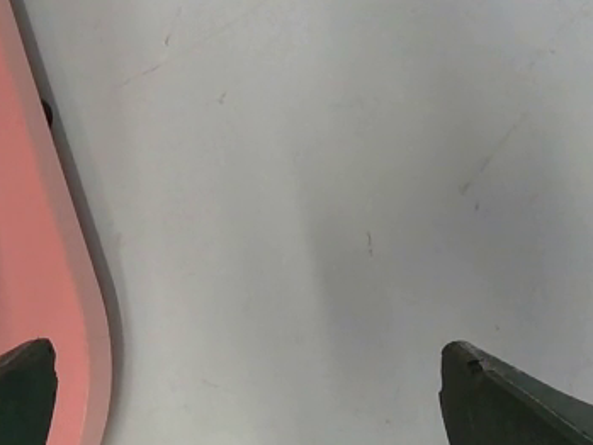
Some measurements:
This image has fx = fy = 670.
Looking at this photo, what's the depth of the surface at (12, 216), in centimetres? Somewhere near 28.8 centimetres.
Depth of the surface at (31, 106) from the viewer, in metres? It's about 0.296 metres away.
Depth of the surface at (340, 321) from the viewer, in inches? 9.8 inches.
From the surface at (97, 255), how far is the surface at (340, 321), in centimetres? ~12.1 centimetres
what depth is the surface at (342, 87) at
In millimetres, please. It's 255 millimetres away.
